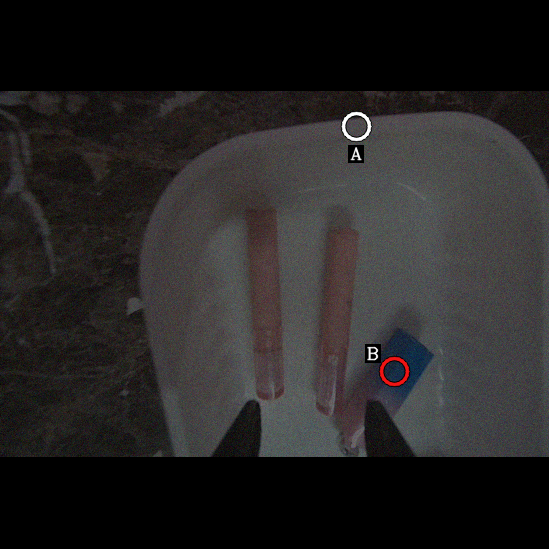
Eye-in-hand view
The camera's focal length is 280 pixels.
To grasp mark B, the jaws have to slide right.
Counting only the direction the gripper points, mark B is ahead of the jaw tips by 0.06 m.
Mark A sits 0.10 m from the gripper's fingertips.
